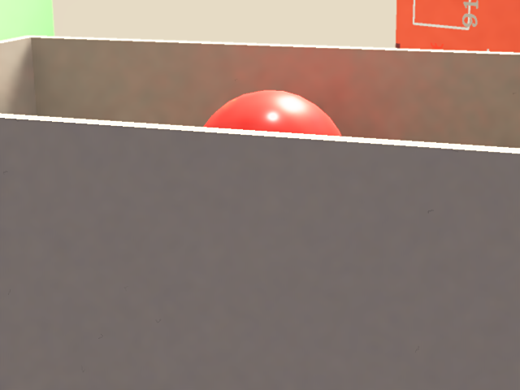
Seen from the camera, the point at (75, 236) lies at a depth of 30 centimetres.
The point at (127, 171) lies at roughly 29 centimetres from the camera.
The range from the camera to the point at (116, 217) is 30 centimetres.
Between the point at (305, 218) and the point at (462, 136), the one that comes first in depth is the point at (305, 218).
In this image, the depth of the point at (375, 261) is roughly 27 centimetres.
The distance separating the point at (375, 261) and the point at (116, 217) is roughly 8 centimetres.
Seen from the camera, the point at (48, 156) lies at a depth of 30 centimetres.
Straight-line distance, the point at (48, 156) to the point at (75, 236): 3 centimetres.
